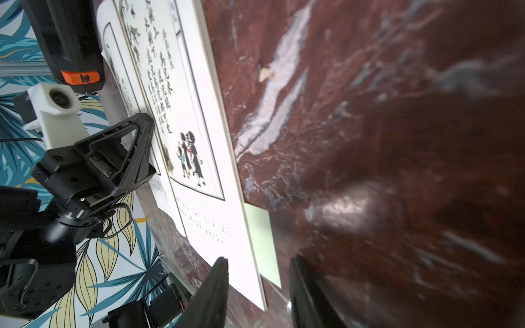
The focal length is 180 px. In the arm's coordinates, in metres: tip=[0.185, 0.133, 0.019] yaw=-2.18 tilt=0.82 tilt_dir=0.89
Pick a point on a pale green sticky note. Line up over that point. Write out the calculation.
Pale green sticky note: pixel (262, 244)
Where the gripper would land: (278, 249)
Gap right in the picture ≈ -0.013 m
Gap up in the picture ≈ -0.006 m (measured in the arm's xy plane; from this camera angle, the point appears above the landing spot)
Picture right, in the arm's axes = (cos(yaw), sin(yaw)) = (cos(-2.18), sin(-2.18)) = (-0.572, -0.820)
Picture up, in the arm's axes = (-sin(yaw), cos(yaw)) = (0.820, -0.572)
Move = gap right × picture right + gap up × picture up = -0.013 × (-0.572, -0.820) + (-0.006) × (0.820, -0.572) = (0.003, 0.014) m
Goal = tip + move = (0.185, 0.133) + (0.003, 0.014) = (0.188, 0.147) m
Distance to move = √(0.003² + 0.014²) = 0.014 m
Lined up already (within 0.02 m)? 0.014 < 0.02, so yes
